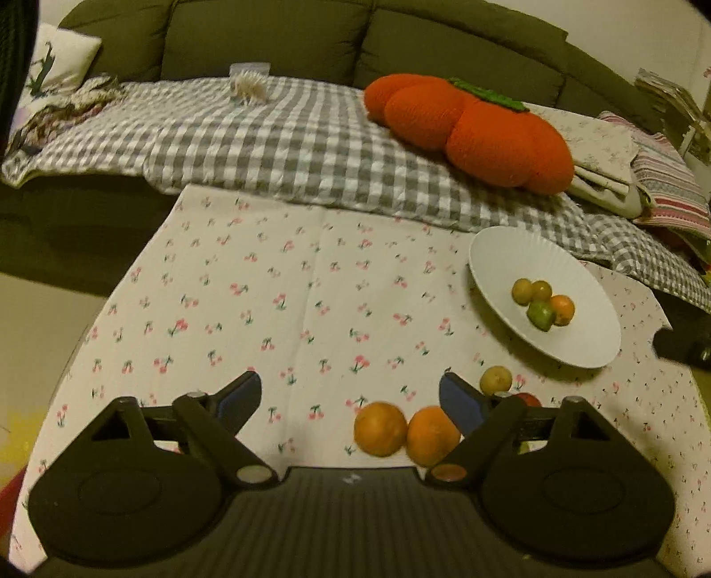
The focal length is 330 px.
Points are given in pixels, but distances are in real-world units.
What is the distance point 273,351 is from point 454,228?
28.6 centimetres

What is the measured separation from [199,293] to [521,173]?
16.42 inches

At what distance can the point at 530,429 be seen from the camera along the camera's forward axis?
0.280 ft

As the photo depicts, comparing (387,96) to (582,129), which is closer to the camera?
(387,96)

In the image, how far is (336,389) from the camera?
0.796 ft

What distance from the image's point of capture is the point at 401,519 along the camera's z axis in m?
0.048

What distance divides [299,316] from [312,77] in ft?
2.400

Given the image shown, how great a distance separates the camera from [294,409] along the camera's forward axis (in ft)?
0.740

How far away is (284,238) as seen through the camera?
35.3 centimetres

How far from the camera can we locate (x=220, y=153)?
0.370 meters

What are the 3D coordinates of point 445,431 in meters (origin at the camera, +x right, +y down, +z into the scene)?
(0.061, 0.085, 0.195)

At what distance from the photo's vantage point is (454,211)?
0.407 metres

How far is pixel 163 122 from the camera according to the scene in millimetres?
395

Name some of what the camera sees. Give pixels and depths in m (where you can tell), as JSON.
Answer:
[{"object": "floor", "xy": [35, 320]}, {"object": "big orange pumpkin cushion", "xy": [470, 129], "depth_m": 0.364}, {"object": "red fruit", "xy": [528, 399]}, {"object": "grey checked blanket", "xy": [276, 133], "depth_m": 0.390}, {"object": "yellowish fruit", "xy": [496, 379], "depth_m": 0.247}, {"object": "dark green sofa", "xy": [276, 40], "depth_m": 0.652}]

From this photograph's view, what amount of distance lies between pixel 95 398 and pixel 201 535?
0.750 ft

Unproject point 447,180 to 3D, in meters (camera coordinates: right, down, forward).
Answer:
(0.131, -0.161, 0.416)

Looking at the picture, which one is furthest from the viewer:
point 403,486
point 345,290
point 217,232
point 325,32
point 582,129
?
point 325,32
